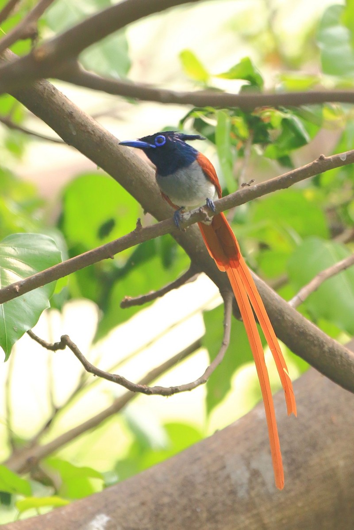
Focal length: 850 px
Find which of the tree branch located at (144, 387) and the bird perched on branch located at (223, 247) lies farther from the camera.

the bird perched on branch

